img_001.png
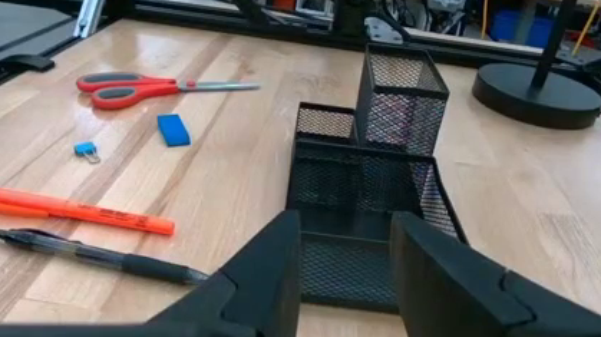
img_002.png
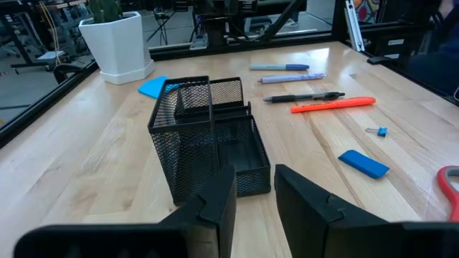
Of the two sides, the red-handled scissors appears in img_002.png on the right.
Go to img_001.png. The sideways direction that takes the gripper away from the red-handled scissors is right.
